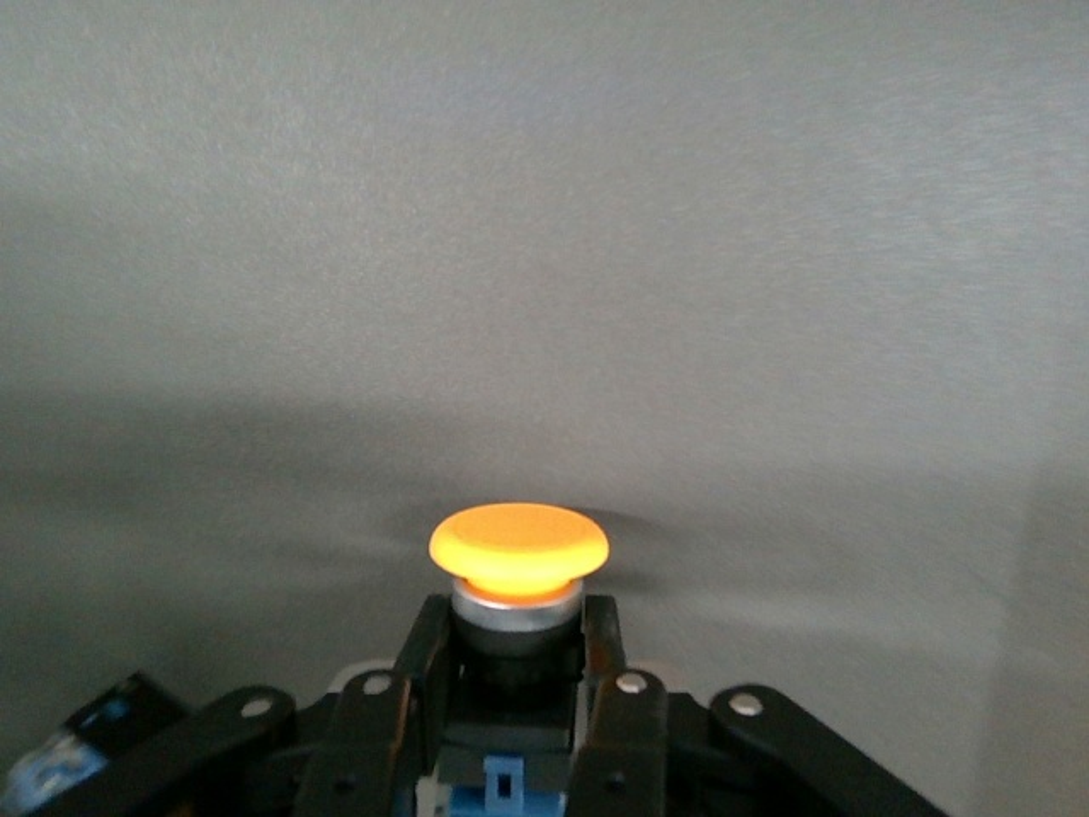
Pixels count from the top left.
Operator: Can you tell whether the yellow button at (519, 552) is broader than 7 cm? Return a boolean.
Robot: False
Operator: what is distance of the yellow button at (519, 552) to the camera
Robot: 0.140 m.
